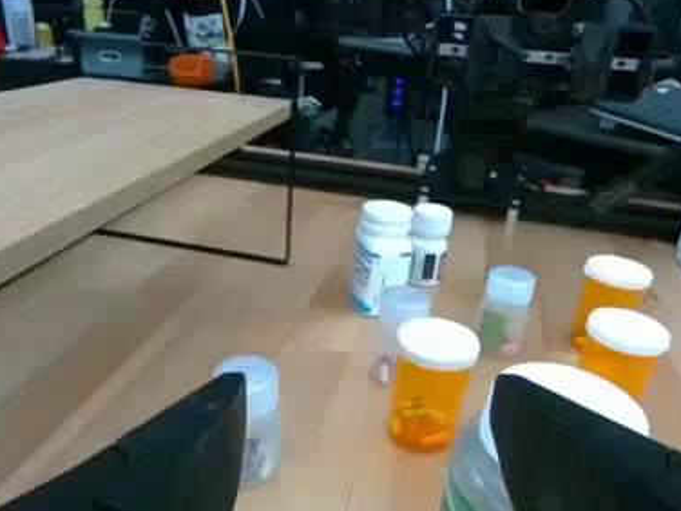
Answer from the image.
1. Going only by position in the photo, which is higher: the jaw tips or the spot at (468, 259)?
In the photo, the spot at (468, 259) appears higher than the jaw tips.
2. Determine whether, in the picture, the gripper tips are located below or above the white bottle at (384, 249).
The gripper tips appear below the white bottle at (384, 249) in the picture.
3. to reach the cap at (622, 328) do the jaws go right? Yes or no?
yes
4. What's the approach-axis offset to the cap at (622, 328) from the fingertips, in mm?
I'd say 230 mm.
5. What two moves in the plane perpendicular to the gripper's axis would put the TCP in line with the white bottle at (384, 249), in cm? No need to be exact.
Shift 4 cm to the right and 6 cm down.
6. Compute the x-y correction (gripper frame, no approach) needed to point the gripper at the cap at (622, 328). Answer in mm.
Aligning the claw with the cap at (622, 328) in the gripper frame takes 174 mm to the right and 77 mm down.
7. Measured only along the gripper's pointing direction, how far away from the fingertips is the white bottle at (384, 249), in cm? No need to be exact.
35 cm forward.
